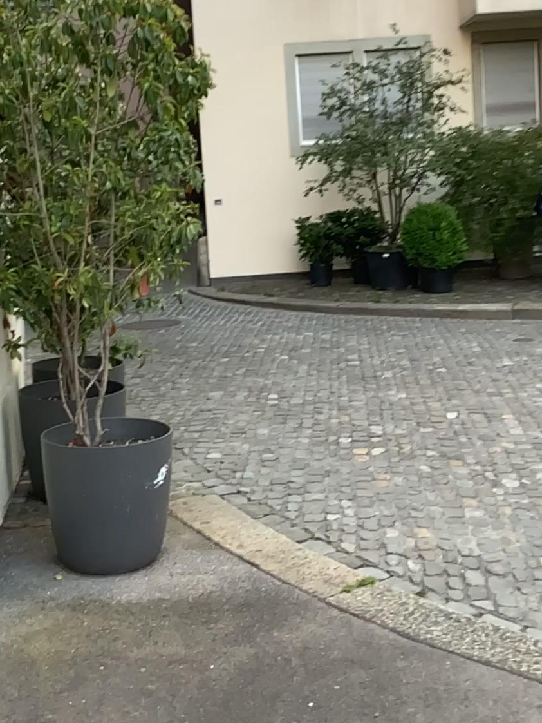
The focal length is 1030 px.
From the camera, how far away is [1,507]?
4.93 metres

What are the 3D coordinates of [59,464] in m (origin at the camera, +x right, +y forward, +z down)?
(-0.84, 4.08, 0.40)

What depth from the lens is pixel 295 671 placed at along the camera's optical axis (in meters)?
3.26

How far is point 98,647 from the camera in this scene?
3451mm

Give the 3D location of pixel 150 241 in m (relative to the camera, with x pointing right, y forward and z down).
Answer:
(-0.50, 4.28, -0.50)

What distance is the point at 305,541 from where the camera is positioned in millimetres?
4472

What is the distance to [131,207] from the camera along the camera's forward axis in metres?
4.15

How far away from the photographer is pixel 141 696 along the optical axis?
3110mm

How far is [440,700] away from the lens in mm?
3063

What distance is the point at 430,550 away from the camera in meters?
4.33

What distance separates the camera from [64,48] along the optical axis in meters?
4.08
